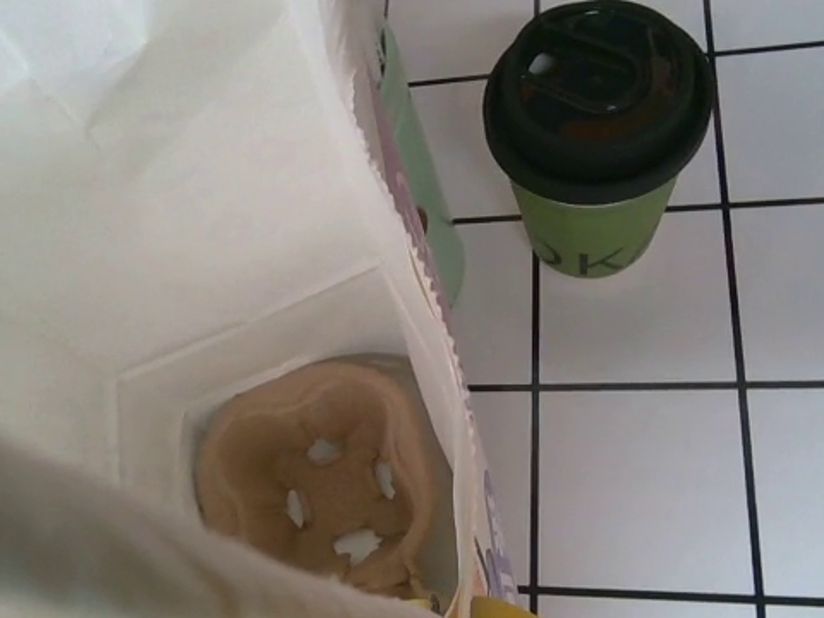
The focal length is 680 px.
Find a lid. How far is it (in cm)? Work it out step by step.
Location: (598, 93)
Opposite edges: (486, 102), (711, 102)
Size in the image = 711 - 486 = 225 px
True size ≈ 8.5 cm
Depth = focal length * true size / size in the image = 680 * 8.5 / 225 = 25.7 cm
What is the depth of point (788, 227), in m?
0.348
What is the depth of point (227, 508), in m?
0.297
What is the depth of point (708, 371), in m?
0.334
